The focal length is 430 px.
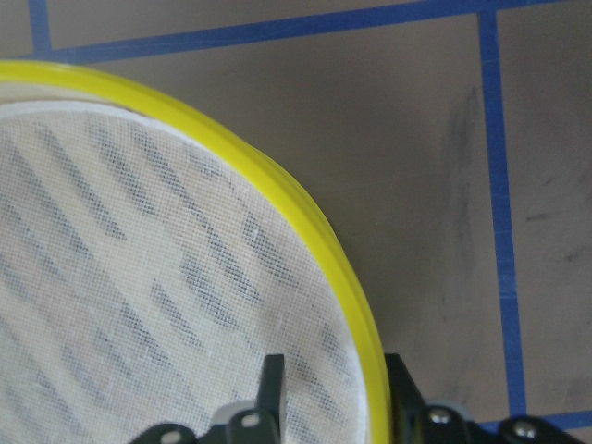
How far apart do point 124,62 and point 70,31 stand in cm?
3.4

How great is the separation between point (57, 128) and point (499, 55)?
212mm

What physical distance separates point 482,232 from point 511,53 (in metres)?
0.097

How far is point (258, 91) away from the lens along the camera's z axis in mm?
232

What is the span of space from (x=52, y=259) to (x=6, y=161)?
0.122 ft

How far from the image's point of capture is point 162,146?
0.462 ft

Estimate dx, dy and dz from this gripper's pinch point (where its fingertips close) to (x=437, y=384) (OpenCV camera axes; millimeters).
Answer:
(67, 34, 83)

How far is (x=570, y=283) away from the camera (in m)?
0.235

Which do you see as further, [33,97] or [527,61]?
[527,61]

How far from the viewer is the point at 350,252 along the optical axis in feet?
0.780

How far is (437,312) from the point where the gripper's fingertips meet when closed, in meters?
0.103

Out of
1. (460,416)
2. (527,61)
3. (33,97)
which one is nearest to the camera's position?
(460,416)

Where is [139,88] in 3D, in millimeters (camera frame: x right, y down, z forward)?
(-47, -38, 122)

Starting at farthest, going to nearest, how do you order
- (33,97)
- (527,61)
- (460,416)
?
(527,61)
(33,97)
(460,416)

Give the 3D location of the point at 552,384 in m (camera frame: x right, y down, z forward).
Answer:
(0.142, 0.093, 0.240)

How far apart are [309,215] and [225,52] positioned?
145mm

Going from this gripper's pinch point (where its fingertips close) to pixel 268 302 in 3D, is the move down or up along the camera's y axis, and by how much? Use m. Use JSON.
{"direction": "up", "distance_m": 0.031}

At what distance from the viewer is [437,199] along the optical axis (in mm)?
234

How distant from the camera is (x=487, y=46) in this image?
0.226 metres

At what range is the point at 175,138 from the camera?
0.139m

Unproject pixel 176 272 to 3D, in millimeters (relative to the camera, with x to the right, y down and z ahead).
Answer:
(-44, 19, 151)

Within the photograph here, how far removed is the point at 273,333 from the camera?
0.150m

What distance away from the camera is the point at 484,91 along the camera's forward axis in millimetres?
228

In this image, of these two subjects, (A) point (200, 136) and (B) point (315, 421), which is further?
(B) point (315, 421)

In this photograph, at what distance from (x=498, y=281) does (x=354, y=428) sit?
0.435 feet

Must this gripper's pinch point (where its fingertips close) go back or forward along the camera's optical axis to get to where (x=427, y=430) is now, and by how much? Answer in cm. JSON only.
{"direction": "back", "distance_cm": 5.4}
